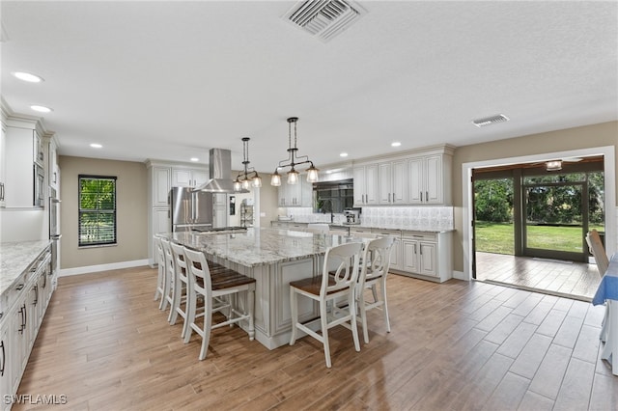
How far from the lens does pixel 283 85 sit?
100 inches

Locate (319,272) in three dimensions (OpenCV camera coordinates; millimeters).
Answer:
(110, 729, 3080)

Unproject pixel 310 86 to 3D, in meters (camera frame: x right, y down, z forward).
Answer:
(0.01, -1.08, 2.57)

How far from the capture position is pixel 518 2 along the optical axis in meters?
1.51

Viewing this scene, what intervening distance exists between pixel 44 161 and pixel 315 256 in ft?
13.4

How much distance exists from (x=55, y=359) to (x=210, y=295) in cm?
144

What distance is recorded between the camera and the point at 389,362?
2.41 meters

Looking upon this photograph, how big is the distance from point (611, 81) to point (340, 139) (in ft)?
9.95

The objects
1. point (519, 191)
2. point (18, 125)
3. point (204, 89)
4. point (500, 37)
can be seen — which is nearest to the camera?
point (500, 37)

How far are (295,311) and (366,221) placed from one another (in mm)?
4341

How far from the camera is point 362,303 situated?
2.75m

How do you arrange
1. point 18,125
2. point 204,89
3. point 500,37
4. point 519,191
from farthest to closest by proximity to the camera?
point 519,191 → point 18,125 → point 204,89 → point 500,37

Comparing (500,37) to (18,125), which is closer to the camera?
(500,37)

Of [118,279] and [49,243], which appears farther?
[118,279]

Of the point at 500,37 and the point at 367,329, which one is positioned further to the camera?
the point at 367,329

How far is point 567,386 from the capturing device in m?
2.07

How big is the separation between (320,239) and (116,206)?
5152 mm

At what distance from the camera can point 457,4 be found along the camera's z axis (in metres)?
1.52

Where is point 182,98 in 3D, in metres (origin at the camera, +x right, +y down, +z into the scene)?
(-1.28, -1.07, 2.85)

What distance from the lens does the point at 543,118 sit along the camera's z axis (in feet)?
11.5

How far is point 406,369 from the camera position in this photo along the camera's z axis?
2.29 meters

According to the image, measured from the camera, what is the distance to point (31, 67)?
2168 millimetres

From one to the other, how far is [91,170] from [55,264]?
2444mm
